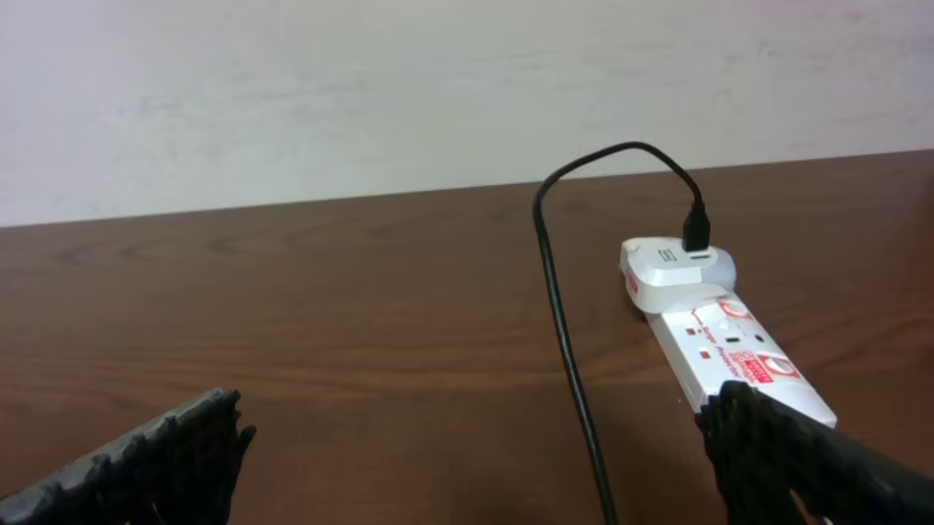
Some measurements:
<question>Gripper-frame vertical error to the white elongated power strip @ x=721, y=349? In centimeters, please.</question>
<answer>In the tool frame, the vertical correction needed to align with the white elongated power strip @ x=721, y=349 is 10.0 centimeters down.</answer>
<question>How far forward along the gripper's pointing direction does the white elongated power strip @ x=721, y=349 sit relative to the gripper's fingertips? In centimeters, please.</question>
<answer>17.1 centimeters or so.</answer>
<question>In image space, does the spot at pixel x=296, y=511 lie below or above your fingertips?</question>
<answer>The spot at pixel x=296, y=511 appears below the fingertips in the shot.</answer>
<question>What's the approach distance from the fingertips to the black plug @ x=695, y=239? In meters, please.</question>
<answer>About 0.237 meters along the axis.</answer>
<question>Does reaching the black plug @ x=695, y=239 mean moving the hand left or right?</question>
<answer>Easy: right.</answer>
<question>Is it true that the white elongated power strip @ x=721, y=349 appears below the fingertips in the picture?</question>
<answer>No.</answer>
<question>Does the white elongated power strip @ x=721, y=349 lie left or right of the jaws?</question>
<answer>For the white elongated power strip @ x=721, y=349, it's right.</answer>
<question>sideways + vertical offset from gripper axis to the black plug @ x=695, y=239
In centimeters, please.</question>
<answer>Aligning the claw with the black plug @ x=695, y=239 in the gripper frame takes 16.2 centimeters right and 5.4 centimeters down.</answer>
